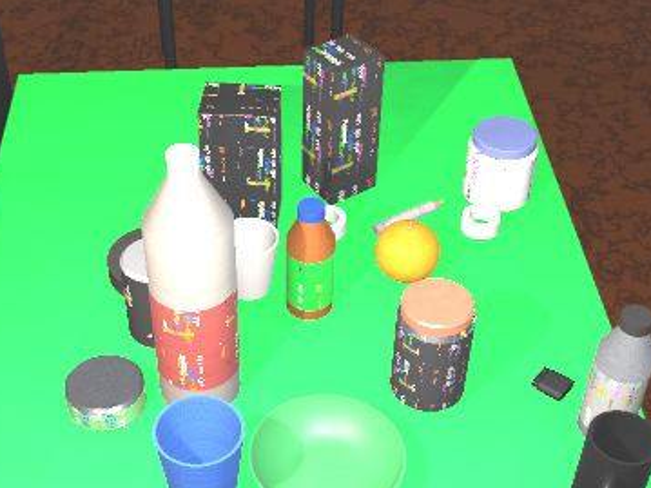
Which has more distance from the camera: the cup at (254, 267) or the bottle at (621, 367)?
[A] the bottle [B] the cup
B

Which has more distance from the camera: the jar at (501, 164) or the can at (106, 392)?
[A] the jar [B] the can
A

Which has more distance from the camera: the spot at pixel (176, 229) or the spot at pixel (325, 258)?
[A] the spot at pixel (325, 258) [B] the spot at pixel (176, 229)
A

